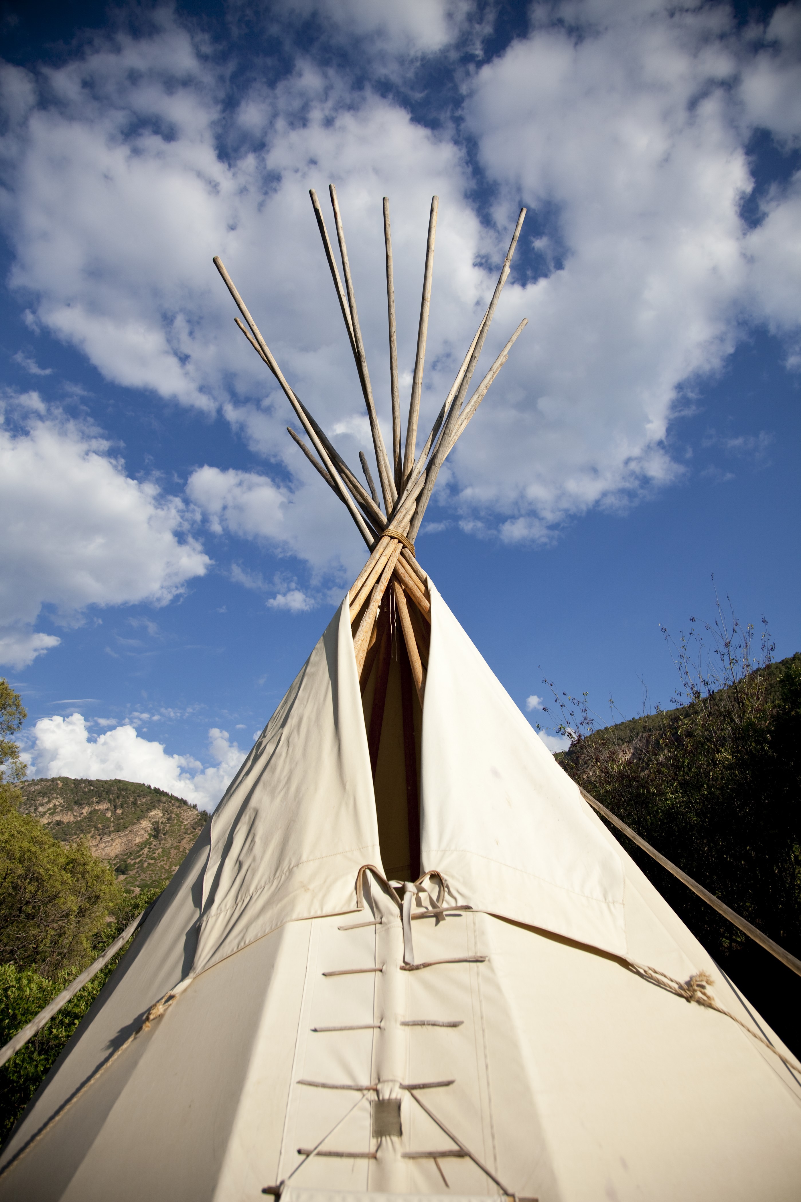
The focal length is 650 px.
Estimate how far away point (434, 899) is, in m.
1.468
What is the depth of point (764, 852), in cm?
384.1
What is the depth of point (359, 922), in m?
1.462
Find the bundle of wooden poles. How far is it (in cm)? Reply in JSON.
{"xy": [405, 465], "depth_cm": 268.7}
